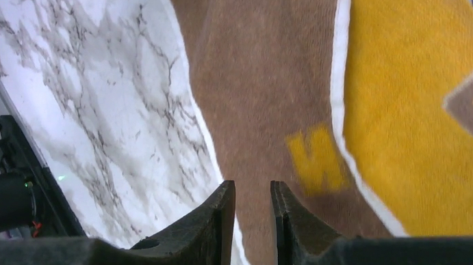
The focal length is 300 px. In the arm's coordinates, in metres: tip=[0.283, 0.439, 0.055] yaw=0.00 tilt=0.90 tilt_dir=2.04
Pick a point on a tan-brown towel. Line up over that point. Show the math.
Tan-brown towel: pixel (257, 26)
Where the gripper would land: (284, 174)
Error right in the picture ≈ -0.016 m
Error up in the picture ≈ 0.089 m
Picture right, in the arm's axes = (cos(yaw), sin(yaw)) = (cos(0.00), sin(0.00)) = (1.000, 0.000)
Picture up, in the arm's axes = (-sin(yaw), cos(yaw)) = (0.000, 1.000)
Move = error right × picture right + error up × picture up = -0.016 × (1.000, 0.000) + 0.089 × (0.000, 1.000) = (-0.016, 0.089) m
New position = tip + move = (0.283, 0.439) + (-0.016, 0.089) = (0.267, 0.528) m
Distance to move = √((-0.016)² + 0.089²) = 0.090 m
Lined up already (within 0.02 m)? 0.090 ≥ 0.02, so no
